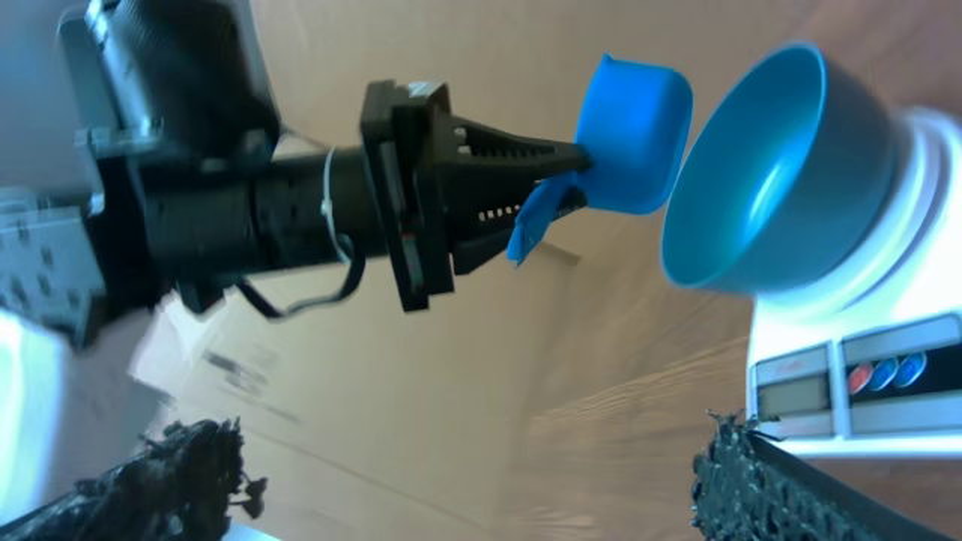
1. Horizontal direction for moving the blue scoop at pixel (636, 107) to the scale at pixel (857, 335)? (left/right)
right
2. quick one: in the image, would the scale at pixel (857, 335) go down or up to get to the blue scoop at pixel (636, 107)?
up
